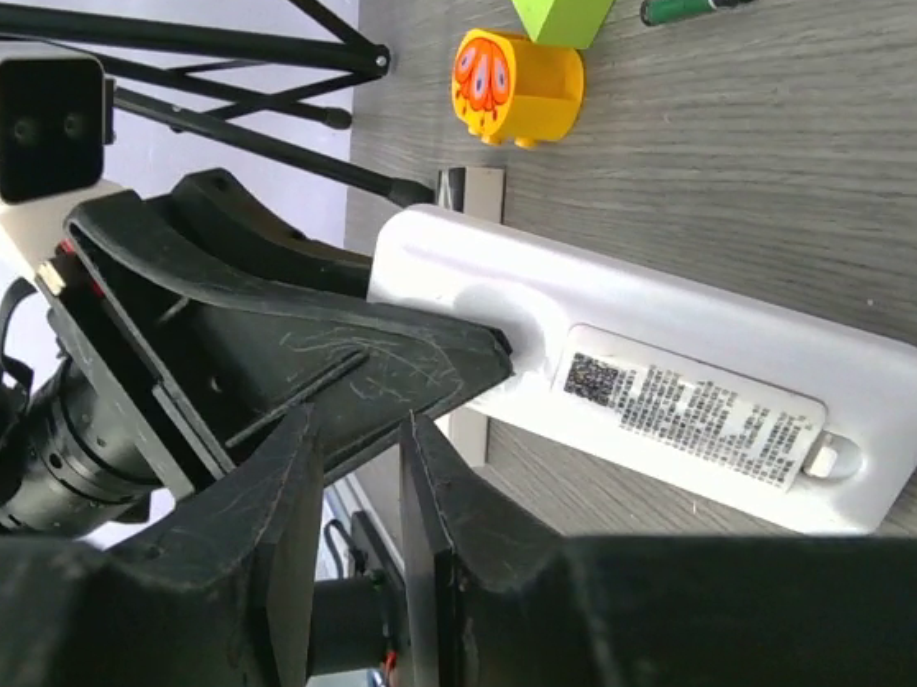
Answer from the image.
Which way is the green block from the gripper, left or right? Reply in plain English. right
Could you work out how far sideways the hand needs to shift to line up with the orange toy? [mm] No need to be exact. Reply in plain English. Something like 58 mm right.
